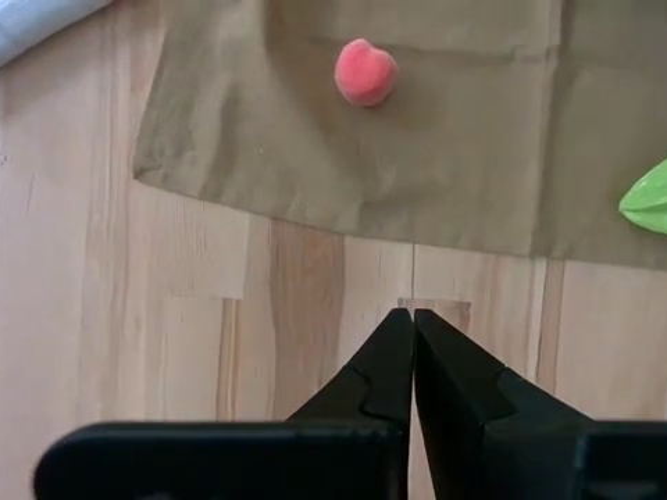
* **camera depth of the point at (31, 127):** 25.7 centimeters
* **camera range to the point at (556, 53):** 25.0 centimeters
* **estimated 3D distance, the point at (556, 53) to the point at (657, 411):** 22.9 centimeters
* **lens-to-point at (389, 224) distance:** 25.7 centimeters
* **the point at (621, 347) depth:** 25.9 centimeters
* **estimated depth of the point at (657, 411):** 26.1 centimeters
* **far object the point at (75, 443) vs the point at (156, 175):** the point at (156, 175)
